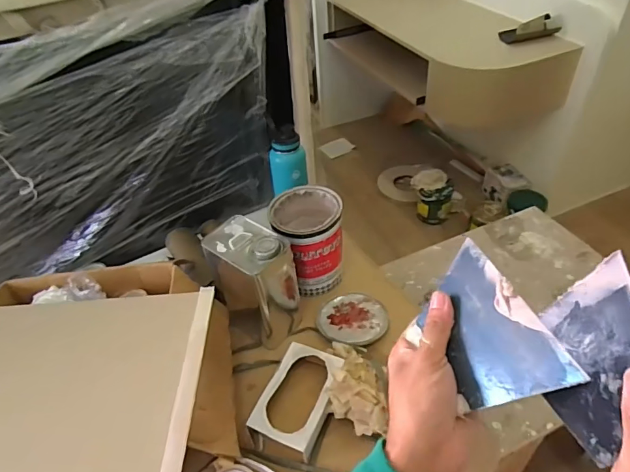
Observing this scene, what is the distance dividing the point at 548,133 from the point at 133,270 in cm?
206.1

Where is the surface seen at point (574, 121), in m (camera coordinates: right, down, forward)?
(1.178, -0.520, 2.049)

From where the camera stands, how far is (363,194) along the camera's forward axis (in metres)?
2.835

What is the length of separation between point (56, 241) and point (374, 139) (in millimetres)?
2069

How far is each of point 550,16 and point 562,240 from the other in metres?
1.067

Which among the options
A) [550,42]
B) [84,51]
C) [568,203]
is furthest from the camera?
[568,203]

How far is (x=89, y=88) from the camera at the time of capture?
34.87 inches

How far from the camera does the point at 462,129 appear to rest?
2529 millimetres

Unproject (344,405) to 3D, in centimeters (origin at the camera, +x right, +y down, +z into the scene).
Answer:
(4.9, 28.9, 76.3)

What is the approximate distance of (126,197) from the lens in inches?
42.65

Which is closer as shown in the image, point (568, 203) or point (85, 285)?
point (85, 285)

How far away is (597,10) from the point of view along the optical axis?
1710mm

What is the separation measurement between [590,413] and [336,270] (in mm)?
768

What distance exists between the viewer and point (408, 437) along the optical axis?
12.98 inches

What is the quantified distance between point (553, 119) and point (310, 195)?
1591 millimetres

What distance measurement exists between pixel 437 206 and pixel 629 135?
101.0cm

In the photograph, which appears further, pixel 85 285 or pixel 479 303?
pixel 85 285

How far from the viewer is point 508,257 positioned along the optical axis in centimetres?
127.6

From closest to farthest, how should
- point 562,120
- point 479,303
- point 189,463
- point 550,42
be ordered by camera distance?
point 479,303 → point 189,463 → point 550,42 → point 562,120

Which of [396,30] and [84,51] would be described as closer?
[84,51]

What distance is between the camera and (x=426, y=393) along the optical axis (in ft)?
1.113

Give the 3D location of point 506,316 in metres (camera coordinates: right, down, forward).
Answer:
(0.149, 0.063, 0.350)

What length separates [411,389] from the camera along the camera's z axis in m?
0.347
